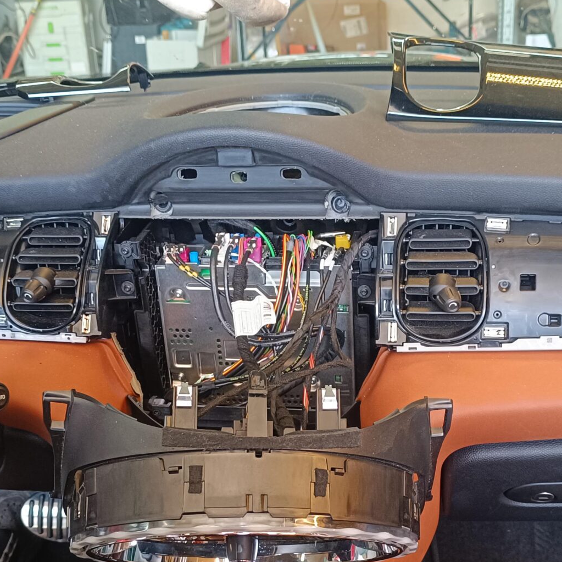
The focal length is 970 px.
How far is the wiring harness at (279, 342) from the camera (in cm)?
89.6
